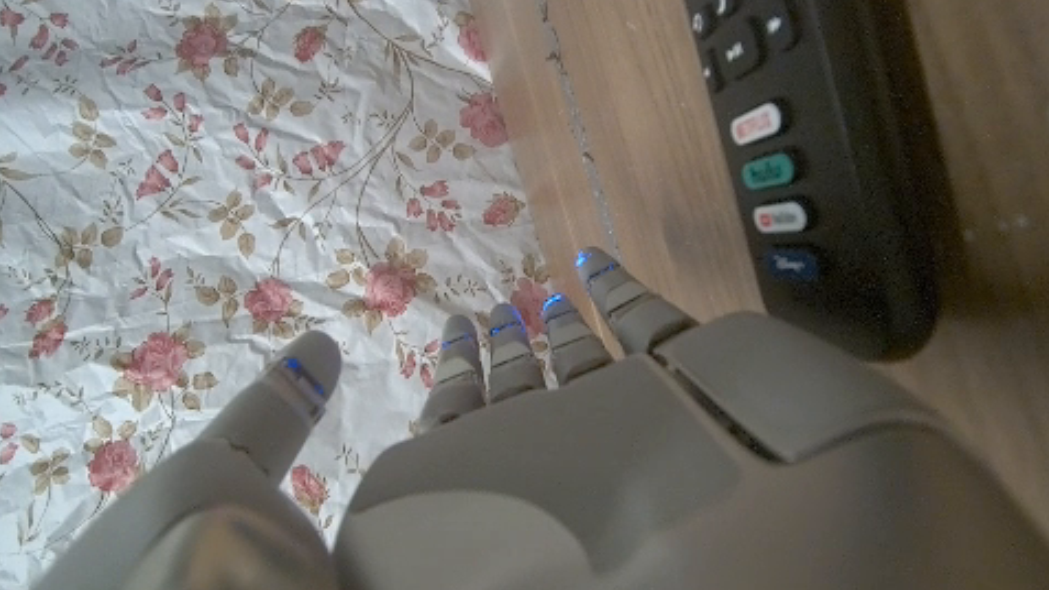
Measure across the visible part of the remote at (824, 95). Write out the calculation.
Real span ≈ 3.5 cm
Edges: (719, 125), (889, 78)
Span in the image = √((889 - 719)² + (125 - 78)²) = 176 px
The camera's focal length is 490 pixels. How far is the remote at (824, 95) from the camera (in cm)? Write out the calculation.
Depth = focal length · real span / span in the image = 490 · 3.5 / 176 = 9.7 cm
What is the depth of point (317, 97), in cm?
53.6
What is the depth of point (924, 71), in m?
0.088
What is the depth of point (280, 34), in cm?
54.9
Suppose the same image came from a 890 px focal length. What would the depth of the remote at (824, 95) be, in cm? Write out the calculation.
Depth = focal length · real span / span in the image = 890 · 3.5 / 176 = 17.7 cm
